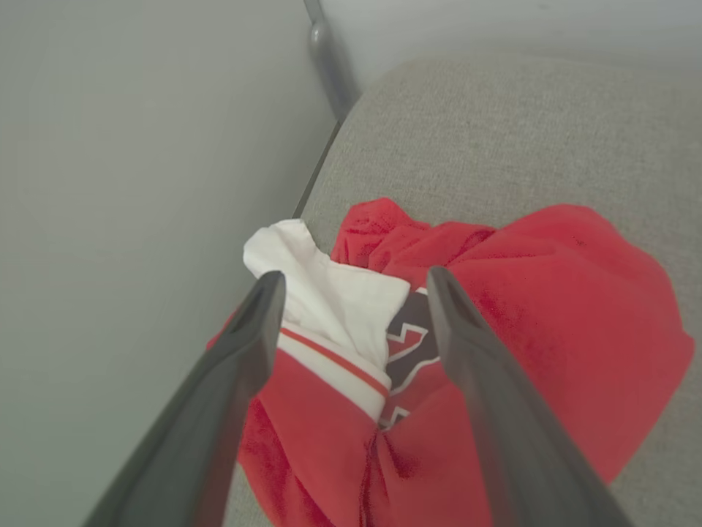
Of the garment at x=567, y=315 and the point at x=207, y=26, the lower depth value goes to the garment at x=567, y=315.
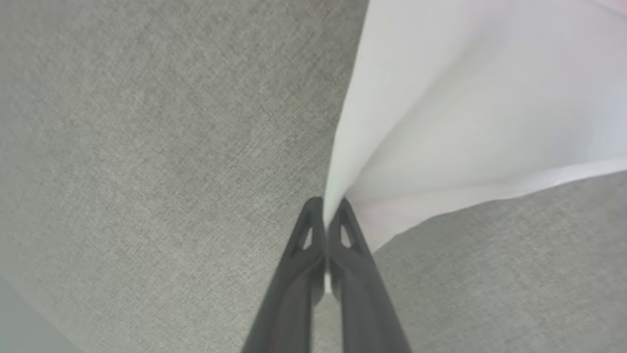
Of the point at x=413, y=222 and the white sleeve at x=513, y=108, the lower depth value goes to the white sleeve at x=513, y=108.
